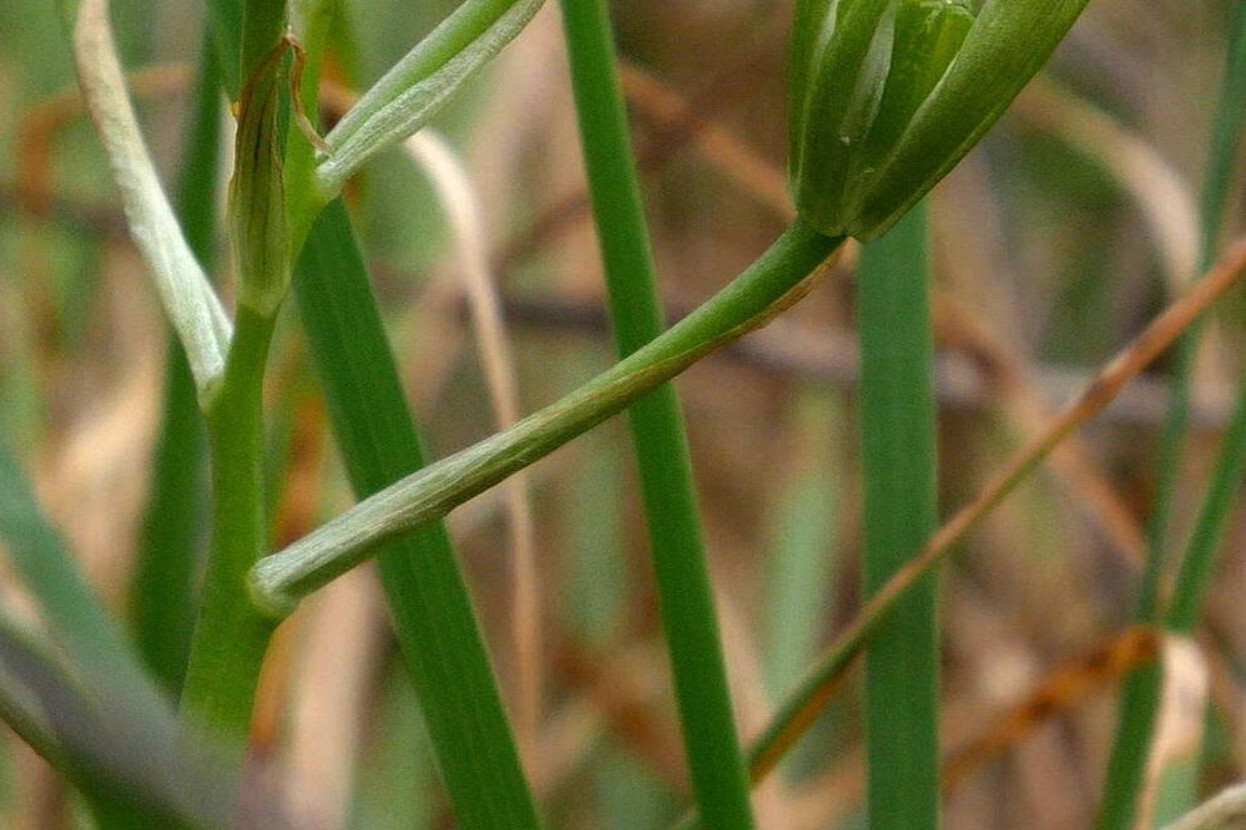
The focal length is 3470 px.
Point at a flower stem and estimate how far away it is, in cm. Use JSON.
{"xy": [543, 423], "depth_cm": 9.9}
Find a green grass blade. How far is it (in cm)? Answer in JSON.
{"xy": [697, 654], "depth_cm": 12.1}
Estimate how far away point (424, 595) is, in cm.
11.3
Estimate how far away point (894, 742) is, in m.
0.126
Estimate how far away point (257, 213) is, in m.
0.102
